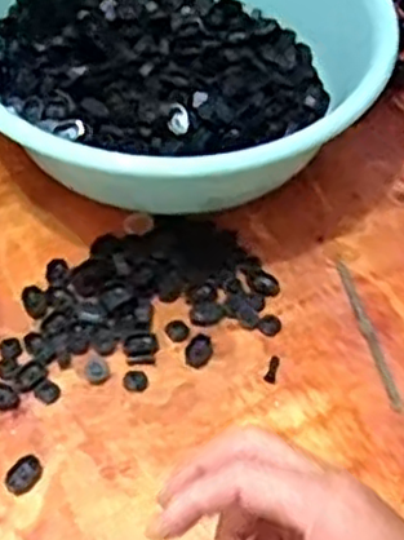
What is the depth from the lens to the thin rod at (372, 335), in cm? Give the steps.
Opposite edges: (337, 260), (401, 411)
True size parallel to the image plane ~ 10.4 cm
Size in pixels = sqrt((401 - 337)**2 + (411 - 260)**2) = 164 px
Focal length ~ 880 px
Depth = focal length * true size / size in pixels = 880 * 10.4 / 164 = 55.8 cm
